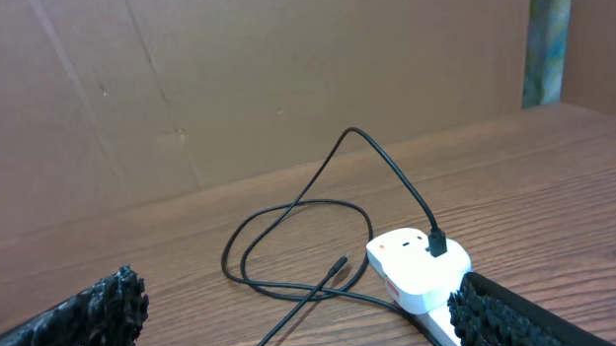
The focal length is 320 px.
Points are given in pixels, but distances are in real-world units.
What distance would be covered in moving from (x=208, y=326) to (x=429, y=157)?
0.425m

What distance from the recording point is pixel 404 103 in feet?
2.032

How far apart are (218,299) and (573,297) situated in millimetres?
337

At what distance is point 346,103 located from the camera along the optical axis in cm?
60.9

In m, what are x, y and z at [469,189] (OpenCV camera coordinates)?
(0.221, 0.023, 0.439)

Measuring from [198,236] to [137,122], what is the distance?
25.8 centimetres

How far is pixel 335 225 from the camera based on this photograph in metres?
0.438

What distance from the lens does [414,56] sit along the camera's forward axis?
1.923ft

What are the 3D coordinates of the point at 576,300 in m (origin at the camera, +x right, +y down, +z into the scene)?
(0.223, 0.106, 0.267)

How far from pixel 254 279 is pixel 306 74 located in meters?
0.372

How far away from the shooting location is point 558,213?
14.20 inches

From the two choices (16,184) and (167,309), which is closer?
(167,309)

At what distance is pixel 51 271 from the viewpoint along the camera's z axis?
0.492 metres

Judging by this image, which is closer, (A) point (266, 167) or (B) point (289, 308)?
(B) point (289, 308)

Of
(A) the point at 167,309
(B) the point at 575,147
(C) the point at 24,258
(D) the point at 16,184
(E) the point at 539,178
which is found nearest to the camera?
(A) the point at 167,309

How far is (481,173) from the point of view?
0.470 metres

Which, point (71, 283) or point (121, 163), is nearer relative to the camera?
point (71, 283)

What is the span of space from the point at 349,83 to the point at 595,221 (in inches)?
15.92

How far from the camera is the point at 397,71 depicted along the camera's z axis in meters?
0.594

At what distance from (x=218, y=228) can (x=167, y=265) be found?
90 mm

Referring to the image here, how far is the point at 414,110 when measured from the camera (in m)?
0.628

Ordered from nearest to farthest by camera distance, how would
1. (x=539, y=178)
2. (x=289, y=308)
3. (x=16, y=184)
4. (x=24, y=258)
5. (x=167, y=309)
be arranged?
1. (x=289, y=308)
2. (x=167, y=309)
3. (x=539, y=178)
4. (x=24, y=258)
5. (x=16, y=184)

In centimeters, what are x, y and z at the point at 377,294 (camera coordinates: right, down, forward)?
(6.9, 12.1, 31.9)
